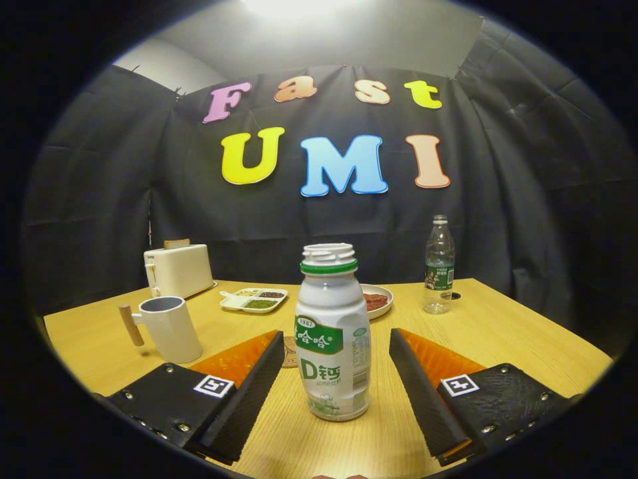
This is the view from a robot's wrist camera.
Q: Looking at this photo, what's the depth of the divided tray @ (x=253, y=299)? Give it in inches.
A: 20.4 inches
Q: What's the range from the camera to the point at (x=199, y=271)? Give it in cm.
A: 62.7 centimeters
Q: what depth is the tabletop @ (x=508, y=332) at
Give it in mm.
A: 224 millimeters
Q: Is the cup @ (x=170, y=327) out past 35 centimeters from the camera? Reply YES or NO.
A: NO
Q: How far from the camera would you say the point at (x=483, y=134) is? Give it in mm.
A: 678 millimeters
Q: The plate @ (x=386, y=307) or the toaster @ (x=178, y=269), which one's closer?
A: the plate
